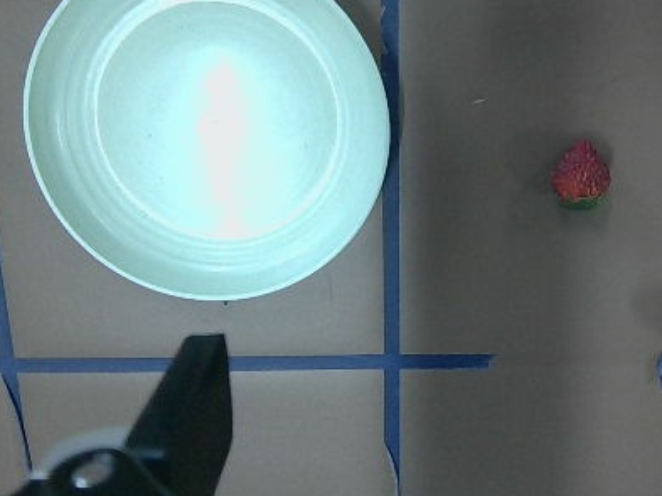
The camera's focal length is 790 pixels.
Along the gripper's pointing direction, would the strawberry seen at (580, 176) lie beyond a 40 cm advance? Return a boolean. false
So is the strawberry seen at (580, 176) left of the fingers, or right of them? right
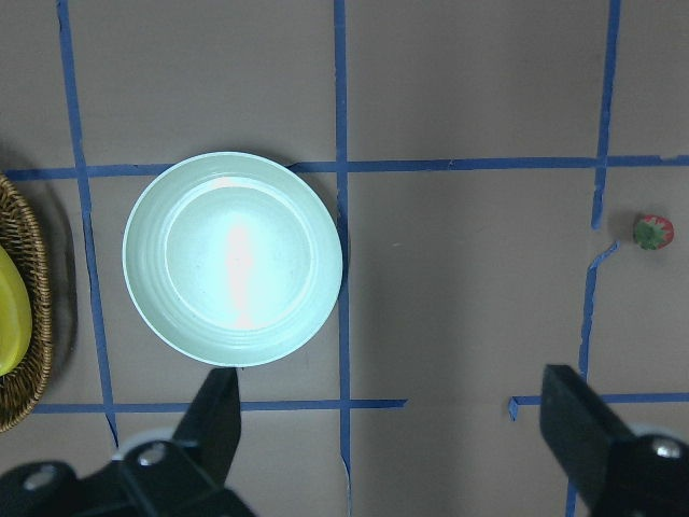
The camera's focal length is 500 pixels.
Along the gripper's pointing direction, would the plate seen at (233, 252) lie beyond a 50 cm advance? Return a boolean. false
So is the plate seen at (233, 252) left of the fingers, or right of them? left
